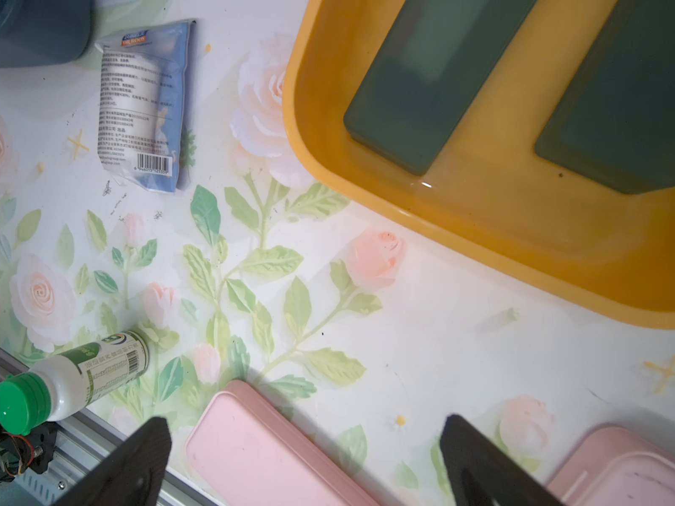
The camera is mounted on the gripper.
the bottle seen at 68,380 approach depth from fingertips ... 4 inches
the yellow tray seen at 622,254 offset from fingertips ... 8 inches right, 1 inch up, 4 inches forward
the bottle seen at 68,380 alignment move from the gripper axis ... 8 inches left; 4 inches down
